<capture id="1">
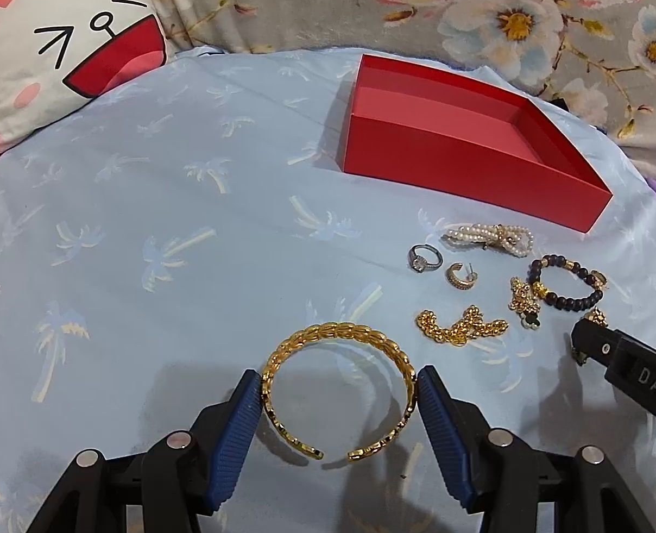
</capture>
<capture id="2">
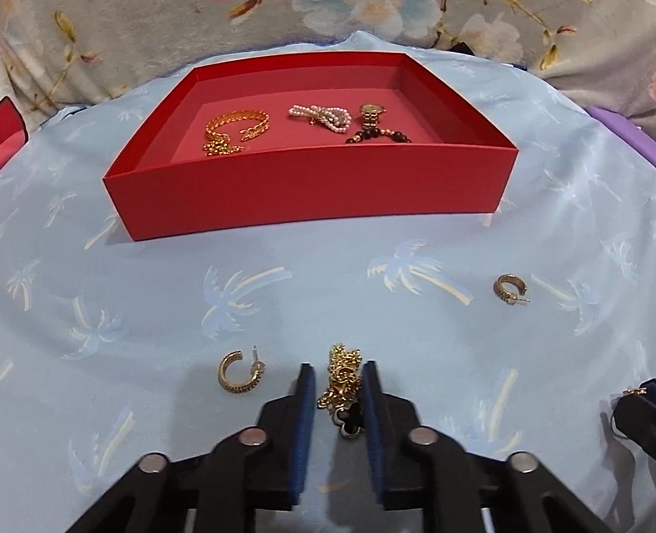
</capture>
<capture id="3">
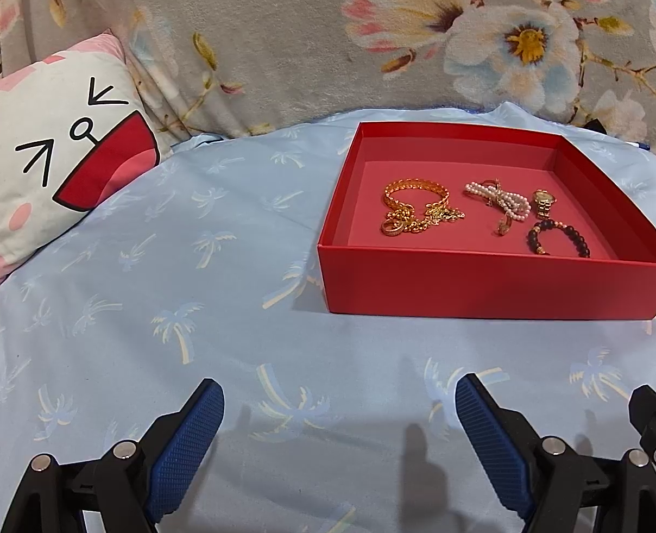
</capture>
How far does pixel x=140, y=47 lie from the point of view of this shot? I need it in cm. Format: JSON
{"answer_cm": 42.3}
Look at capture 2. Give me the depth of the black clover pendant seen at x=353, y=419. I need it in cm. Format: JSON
{"answer_cm": 11.4}
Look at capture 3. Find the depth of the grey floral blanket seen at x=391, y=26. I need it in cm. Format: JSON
{"answer_cm": 37.1}
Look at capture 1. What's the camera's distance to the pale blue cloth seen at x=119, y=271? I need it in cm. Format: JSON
{"answer_cm": 16.2}
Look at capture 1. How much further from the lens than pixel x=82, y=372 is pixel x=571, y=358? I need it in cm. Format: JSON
{"answer_cm": 3.2}
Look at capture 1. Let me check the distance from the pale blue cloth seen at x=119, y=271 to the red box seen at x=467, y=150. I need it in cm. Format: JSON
{"answer_cm": 24.2}
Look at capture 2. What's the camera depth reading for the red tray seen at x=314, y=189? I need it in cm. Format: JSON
{"answer_cm": 17.7}
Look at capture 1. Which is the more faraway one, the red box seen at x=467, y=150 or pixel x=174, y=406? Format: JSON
{"answer": "red box seen at x=467, y=150"}
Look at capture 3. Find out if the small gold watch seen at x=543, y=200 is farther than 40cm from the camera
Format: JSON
{"answer": false}
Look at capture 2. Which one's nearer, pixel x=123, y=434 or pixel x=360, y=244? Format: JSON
{"answer": "pixel x=123, y=434"}
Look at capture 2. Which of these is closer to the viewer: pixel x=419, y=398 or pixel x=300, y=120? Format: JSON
{"answer": "pixel x=419, y=398"}
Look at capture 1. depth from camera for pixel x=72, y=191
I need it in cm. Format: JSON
{"answer_cm": 20.9}
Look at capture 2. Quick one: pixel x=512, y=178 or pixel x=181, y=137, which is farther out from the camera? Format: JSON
{"answer": "pixel x=181, y=137"}
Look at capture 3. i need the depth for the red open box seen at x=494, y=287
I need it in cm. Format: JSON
{"answer_cm": 16.3}
